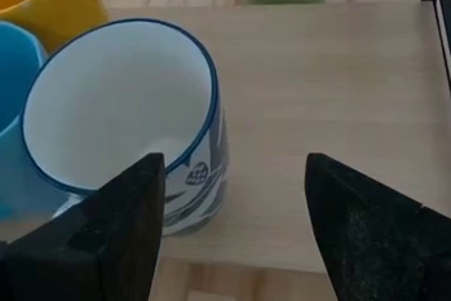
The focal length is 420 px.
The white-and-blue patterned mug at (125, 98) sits 10.0 cm from the gripper's fingertips.
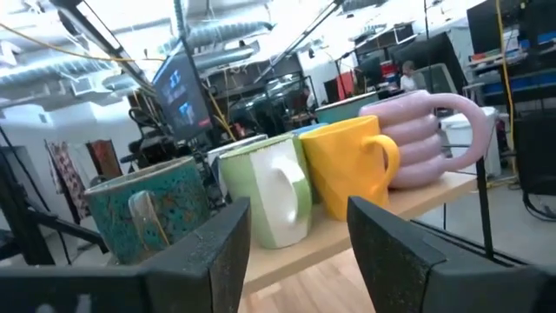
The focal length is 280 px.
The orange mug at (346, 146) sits 17.6 cm from the gripper's fingertips.
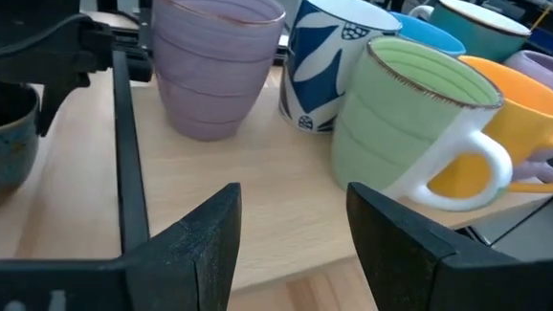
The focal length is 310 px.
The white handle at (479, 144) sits 13.5 cm from the gripper's fingertips.
